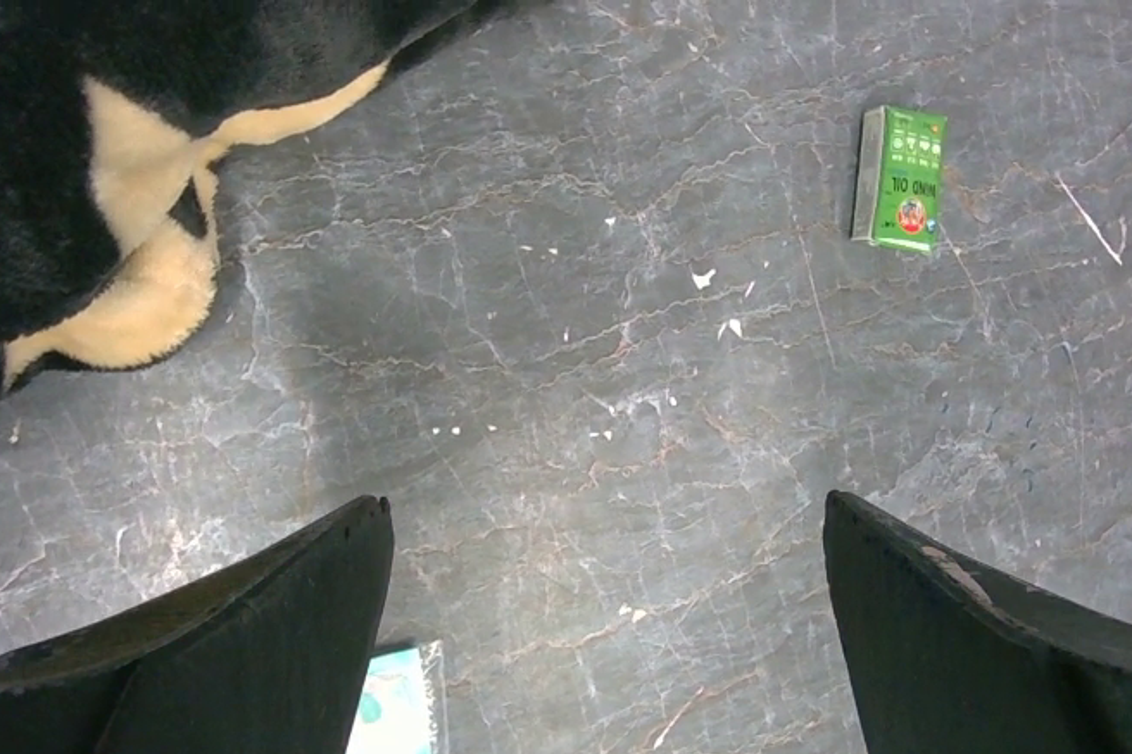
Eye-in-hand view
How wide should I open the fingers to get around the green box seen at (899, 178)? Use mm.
Just about 37 mm.
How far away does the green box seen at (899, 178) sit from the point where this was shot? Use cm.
Depth: 31.7 cm.
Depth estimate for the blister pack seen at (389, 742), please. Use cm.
It's 27.9 cm away.
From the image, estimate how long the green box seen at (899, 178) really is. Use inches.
I'd say 2.3 in.
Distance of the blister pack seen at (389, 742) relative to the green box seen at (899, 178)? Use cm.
That's roughly 30.7 cm.
